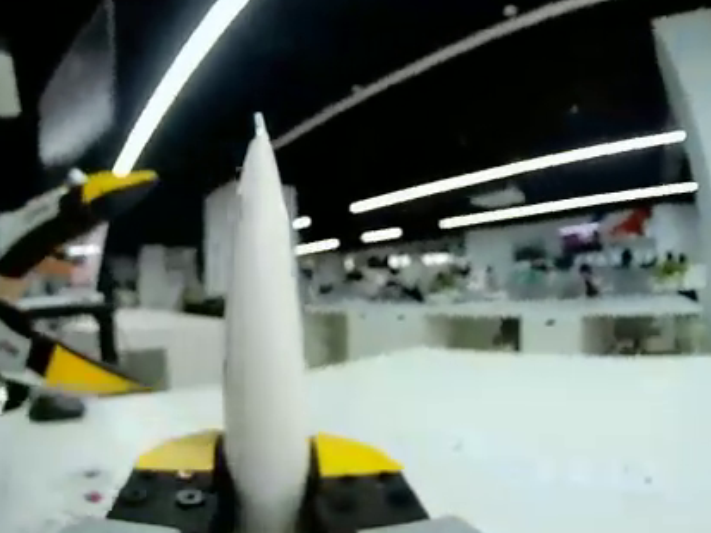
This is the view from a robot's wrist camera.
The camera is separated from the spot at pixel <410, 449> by 380 millimeters.
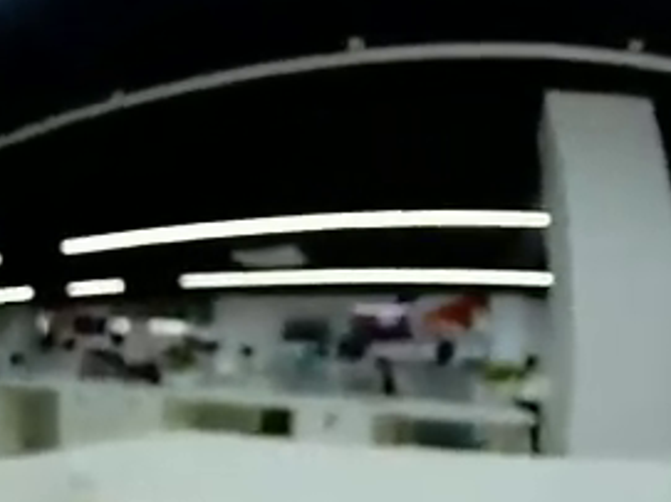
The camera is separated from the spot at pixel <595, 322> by 2603 millimeters.
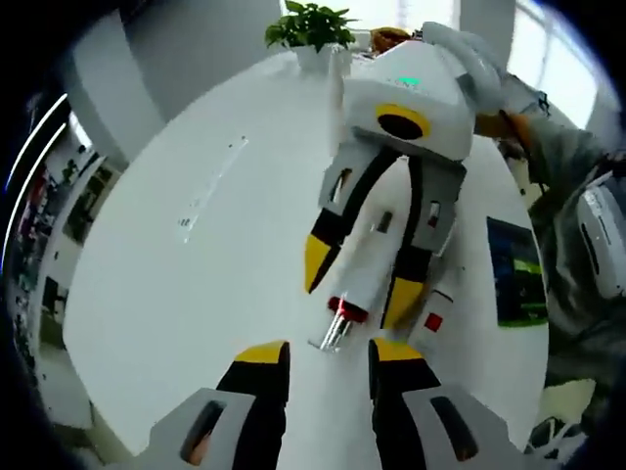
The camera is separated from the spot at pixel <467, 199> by 261 millimeters.
